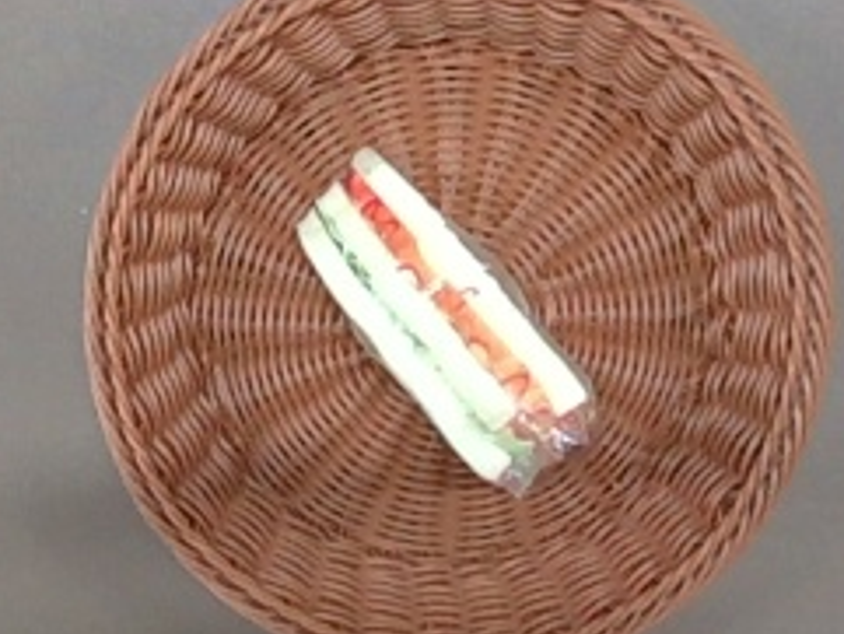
<question>how wide is the sandwich @ (443, 324), more than 30 mm?
(1) Yes (2) No</question>
<answer>(1) Yes</answer>
<question>Looking at this photo, what's the depth of the sandwich @ (443, 324)?
(1) 493 mm (2) 913 mm</question>
<answer>(1) 493 mm</answer>
<question>Tell me the distance between the camera and the reddish-brown wicker basket @ (229, 348).
(1) 579 mm (2) 905 mm</question>
<answer>(1) 579 mm</answer>
<question>Measure how far the sandwich @ (443, 324) and the reddish-brown wicker basket @ (229, 348) are from each other.
(1) 66 mm (2) 124 mm (3) 35 mm</question>
<answer>(2) 124 mm</answer>
